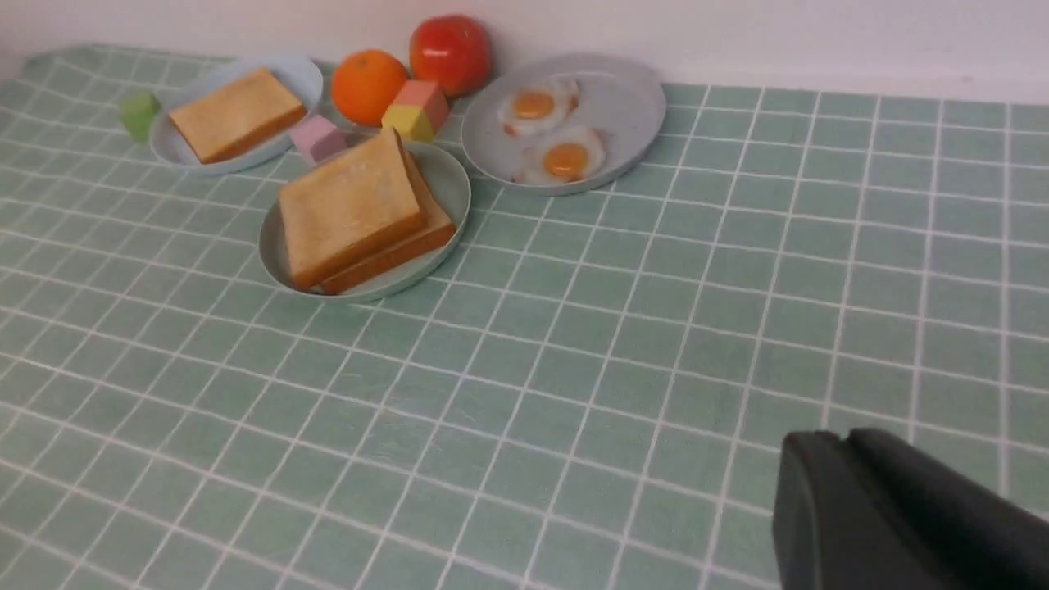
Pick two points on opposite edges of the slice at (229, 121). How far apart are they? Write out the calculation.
Actual span ≈ 11.6 cm
Edges: (186, 142), (291, 92)
Span in pixels = √((291 - 186)² + (142 - 92)²) = 116 px
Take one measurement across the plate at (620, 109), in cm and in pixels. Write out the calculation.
Actual span ≈ 18.7 cm
Edges: (465, 152), (665, 98)
Span in pixels = √((665 - 465)² + (152 - 98)²) = 207 px
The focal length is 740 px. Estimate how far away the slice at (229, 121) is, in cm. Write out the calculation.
Distance = focal length × actual span / span in pixels = 740 × 11.6 / 116 = 74.0 cm
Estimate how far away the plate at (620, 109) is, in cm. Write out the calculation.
Distance = focal length × actual span / span in pixels = 740 × 18.7 / 207 = 66.9 cm
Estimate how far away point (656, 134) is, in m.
0.64
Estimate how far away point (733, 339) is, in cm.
51.0
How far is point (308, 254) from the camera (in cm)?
59.3
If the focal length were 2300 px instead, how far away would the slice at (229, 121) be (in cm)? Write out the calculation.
Distance = focal length × actual span / span in pixels = 2300 × 11.6 / 116 = 230.0 cm
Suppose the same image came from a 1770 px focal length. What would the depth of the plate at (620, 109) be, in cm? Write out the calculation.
Distance = focal length × actual span / span in pixels = 1770 × 18.7 / 207 = 159.9 cm
